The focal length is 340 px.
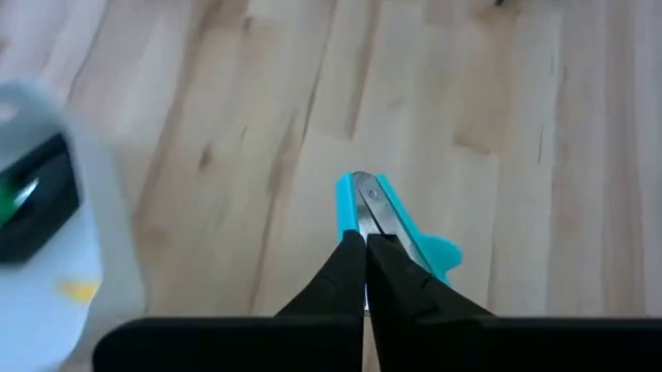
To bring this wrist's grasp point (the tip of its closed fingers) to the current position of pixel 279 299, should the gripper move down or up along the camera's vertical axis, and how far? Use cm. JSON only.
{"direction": "down", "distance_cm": 7.8}

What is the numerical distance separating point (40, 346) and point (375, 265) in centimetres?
32.6

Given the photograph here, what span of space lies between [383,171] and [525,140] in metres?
0.151

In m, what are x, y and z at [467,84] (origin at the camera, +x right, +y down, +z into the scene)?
(0.142, -0.112, 0.355)

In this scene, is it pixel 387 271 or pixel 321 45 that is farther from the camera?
pixel 321 45

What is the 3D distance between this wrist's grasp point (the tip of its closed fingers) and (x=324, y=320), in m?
0.075

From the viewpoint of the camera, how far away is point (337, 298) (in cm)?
6.5

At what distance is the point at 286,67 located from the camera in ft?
1.175

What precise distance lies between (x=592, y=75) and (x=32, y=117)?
0.549 m

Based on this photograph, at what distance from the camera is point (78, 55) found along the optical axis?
1.177ft

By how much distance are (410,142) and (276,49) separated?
177 millimetres

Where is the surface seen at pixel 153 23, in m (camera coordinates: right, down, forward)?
(-0.202, -0.186, 0.372)

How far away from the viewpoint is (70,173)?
0.953 feet

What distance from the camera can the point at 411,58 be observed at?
1.191 feet

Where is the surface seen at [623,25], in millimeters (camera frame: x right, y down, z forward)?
(327, -186, 375)

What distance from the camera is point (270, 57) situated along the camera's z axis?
36.1 cm

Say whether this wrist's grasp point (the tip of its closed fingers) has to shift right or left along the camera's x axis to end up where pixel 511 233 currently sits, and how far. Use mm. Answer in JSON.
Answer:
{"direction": "right", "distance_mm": 157}

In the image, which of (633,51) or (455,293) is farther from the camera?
(633,51)

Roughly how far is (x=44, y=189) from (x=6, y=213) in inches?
1.19

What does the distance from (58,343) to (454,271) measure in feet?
1.113

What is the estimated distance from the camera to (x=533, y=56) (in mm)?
365

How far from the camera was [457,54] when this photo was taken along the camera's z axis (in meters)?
0.365

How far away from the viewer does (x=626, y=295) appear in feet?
0.980

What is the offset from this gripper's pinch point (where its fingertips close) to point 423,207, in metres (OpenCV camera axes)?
(0.075, -0.002, 0.209)
